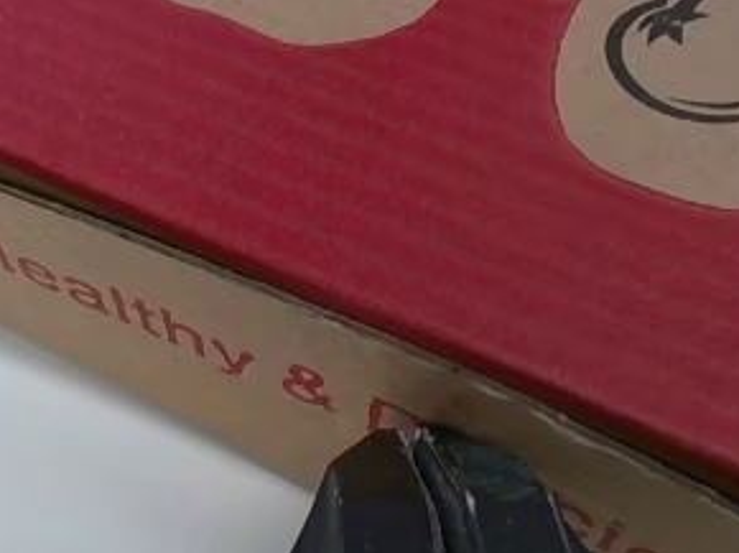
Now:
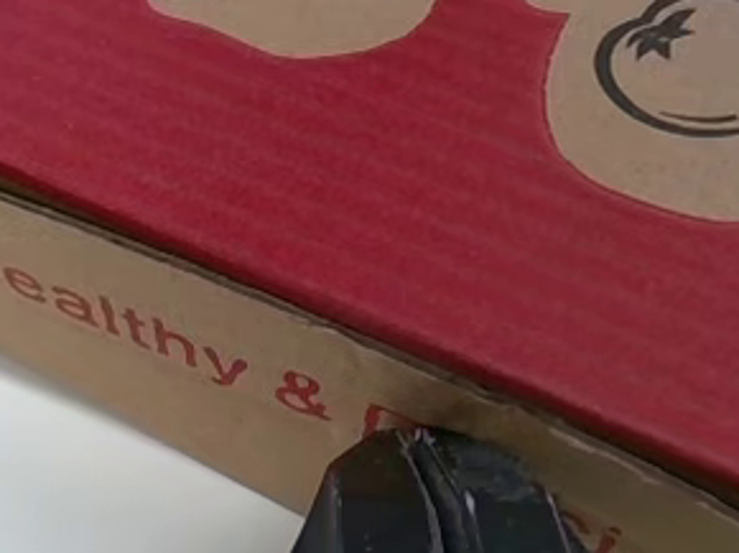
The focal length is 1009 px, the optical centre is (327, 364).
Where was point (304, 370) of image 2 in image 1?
moved
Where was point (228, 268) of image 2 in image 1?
moved
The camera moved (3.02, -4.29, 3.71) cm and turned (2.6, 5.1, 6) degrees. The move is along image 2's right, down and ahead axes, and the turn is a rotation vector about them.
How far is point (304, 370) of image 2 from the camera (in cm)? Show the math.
Same point in image 1: it moved, so can't triangulate
Estimated depth ~ 10.0 cm
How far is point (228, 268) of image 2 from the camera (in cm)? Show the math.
Same point in image 1: it moved, so can't triangulate
Estimated depth ~ 9.6 cm
